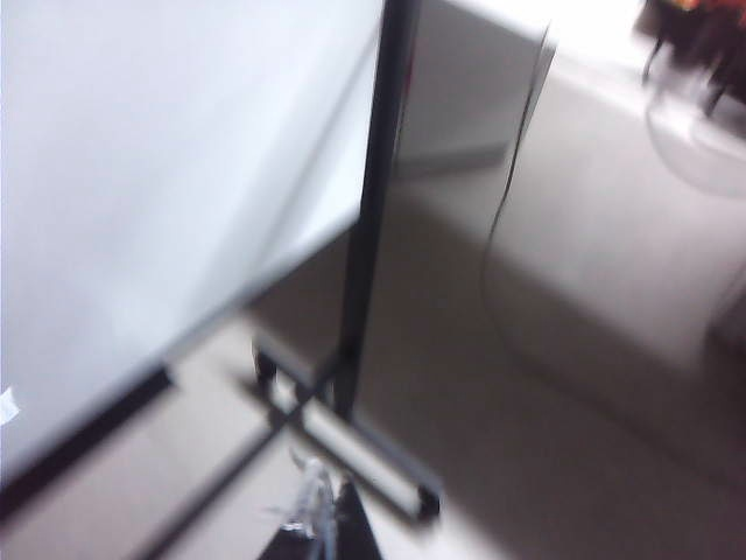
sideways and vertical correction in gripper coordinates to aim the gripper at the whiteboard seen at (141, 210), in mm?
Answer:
left: 174mm and down: 67mm
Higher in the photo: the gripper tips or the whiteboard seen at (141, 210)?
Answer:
the whiteboard seen at (141, 210)
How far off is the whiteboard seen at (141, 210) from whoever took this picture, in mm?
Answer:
397mm
